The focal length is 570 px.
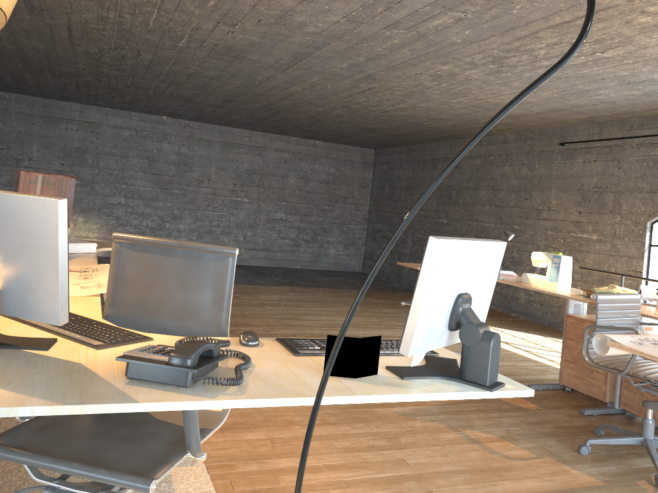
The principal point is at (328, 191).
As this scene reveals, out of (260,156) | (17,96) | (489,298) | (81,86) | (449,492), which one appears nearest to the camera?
(489,298)

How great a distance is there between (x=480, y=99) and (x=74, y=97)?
21.2ft

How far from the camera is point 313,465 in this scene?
8.46 feet

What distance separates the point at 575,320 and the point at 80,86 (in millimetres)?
7019

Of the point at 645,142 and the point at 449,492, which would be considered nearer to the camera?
the point at 449,492

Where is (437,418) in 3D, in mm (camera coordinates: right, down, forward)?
(640, 1345, 3350)

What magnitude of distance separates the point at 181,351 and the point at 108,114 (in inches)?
375

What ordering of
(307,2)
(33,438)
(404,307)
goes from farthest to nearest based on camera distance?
1. (404,307)
2. (307,2)
3. (33,438)

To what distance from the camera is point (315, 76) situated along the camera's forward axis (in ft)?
19.3

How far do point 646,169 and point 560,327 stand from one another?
215cm

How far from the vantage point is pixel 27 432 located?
153 centimetres

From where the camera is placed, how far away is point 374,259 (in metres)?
11.4

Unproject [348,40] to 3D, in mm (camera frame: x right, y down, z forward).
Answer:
(155, -1202, 4500)

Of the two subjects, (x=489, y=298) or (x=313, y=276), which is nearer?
(x=489, y=298)

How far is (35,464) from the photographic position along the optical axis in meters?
1.39

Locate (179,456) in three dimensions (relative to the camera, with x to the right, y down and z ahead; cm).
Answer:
(-39, 69, 148)

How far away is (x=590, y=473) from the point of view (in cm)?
281

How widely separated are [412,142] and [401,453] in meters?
7.83

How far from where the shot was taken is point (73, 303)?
2.00 metres

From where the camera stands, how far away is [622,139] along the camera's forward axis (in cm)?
637

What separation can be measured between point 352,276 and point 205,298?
9281 mm

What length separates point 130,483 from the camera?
1.33 metres

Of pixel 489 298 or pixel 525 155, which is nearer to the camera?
pixel 489 298
